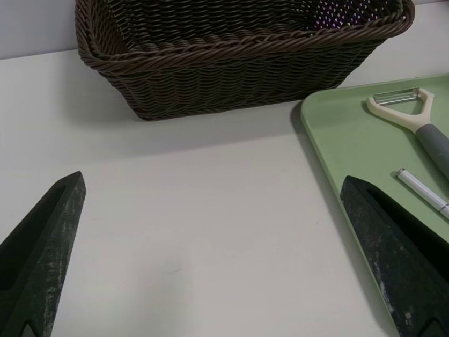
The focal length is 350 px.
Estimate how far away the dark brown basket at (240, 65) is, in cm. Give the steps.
Actual size: about 26.6 cm
Opposite edges: (82, 60), (363, 60)
Size in the image = 363 - 82 = 281 px
Depth = focal length * actual size / size in the image = 350 * 26.6 / 281 = 33.1 cm
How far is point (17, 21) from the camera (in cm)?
43.4
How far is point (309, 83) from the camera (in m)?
0.357
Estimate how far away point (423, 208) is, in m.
0.294
